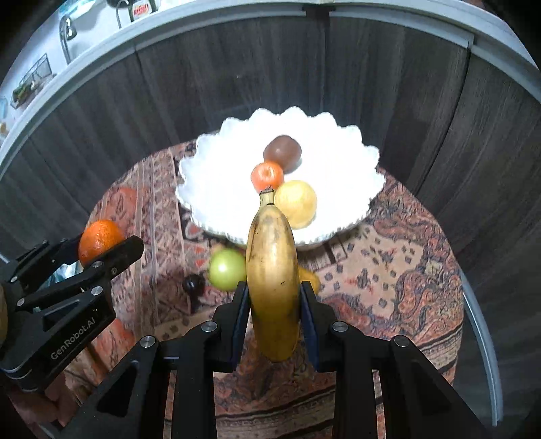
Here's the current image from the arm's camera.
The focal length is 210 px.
1. Would a robot that picked up the banana and carried it to the green apple need to move it farther from the camera or closer to the camera?
farther
2. vertically in the picture, does the banana go down or up to reach the small orange fruit at (x=267, y=176)?
up
3. Tell me whether the banana has to head closer to the camera or farther from the camera to reach the white scalloped bowl at (x=216, y=176).
farther
4. Okay, so there's the yellow fruit at (x=298, y=203). Is the banana farther from the camera than that, or closer?
closer
5. Based on the image, is the banana more than 1cm across? Return a boolean.
true
6. Taking the white scalloped bowl at (x=216, y=176) as the fixed target, in which direction, right or left, must the yellow fruit at (x=298, y=203) travel within the frame?
left
7. With the banana as the destination, does the brown fruit at (x=282, y=153) travel closer to the camera or farther from the camera?
closer
8. To get the yellow fruit at (x=298, y=203) to the green apple, which way does it have to go in the frame: down or up?
down
